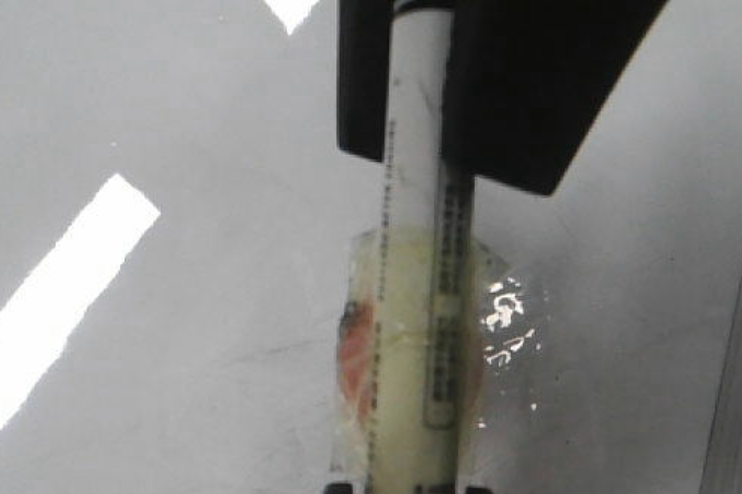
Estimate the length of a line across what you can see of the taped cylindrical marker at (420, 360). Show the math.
Physical size: about 1.3 cm
Opposite edges: (373, 358), (460, 363)
Apparent size = sqrt((460 - 373)^2 + (363 - 358)^2) = 87 px
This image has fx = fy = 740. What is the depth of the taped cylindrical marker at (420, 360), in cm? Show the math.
Distance from the camera = focal length * physical size / apparent size = 740 * 1.3 / 87 = 11.1 cm
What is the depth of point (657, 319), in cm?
24.6
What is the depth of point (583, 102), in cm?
11.6
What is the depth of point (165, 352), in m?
0.204
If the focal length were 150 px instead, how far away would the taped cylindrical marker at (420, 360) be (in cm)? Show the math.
Distance from the camera = focal length * physical size / apparent size = 150 * 1.3 / 87 = 2.2 cm
